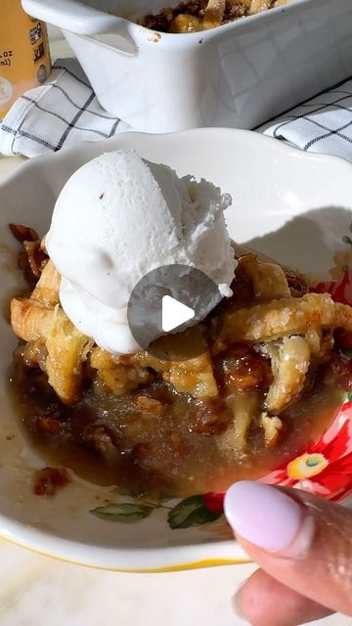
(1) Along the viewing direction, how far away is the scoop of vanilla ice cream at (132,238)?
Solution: 0.360m.
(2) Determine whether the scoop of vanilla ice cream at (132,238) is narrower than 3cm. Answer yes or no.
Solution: No.
